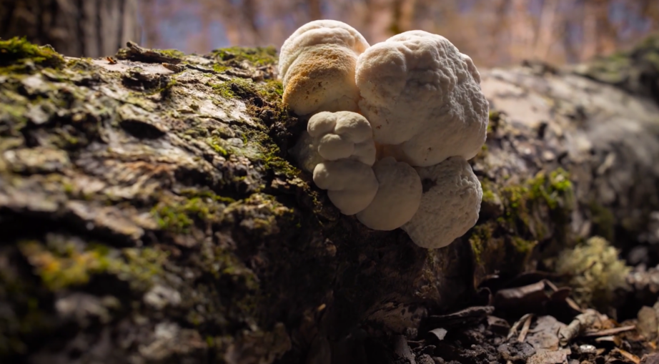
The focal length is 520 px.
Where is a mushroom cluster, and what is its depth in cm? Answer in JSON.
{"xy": [389, 127], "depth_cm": 18.0}
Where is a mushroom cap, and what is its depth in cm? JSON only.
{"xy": [422, 98], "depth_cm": 17.8}
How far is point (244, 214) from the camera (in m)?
0.161
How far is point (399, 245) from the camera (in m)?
0.195
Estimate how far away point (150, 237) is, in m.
0.142
